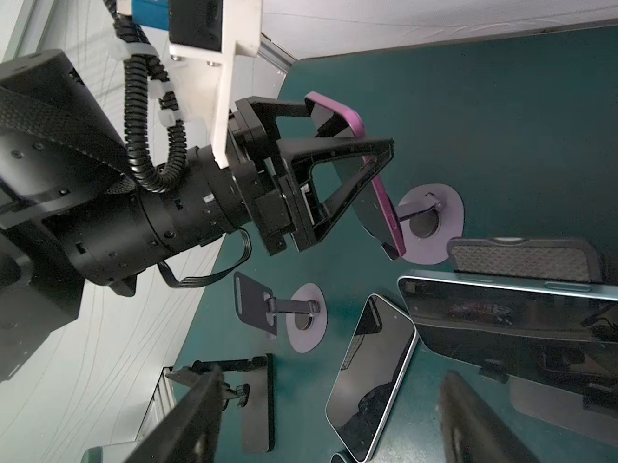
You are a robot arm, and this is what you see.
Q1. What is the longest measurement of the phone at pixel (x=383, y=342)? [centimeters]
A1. 14.9

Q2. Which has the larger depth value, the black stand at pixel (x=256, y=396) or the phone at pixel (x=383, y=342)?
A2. black stand

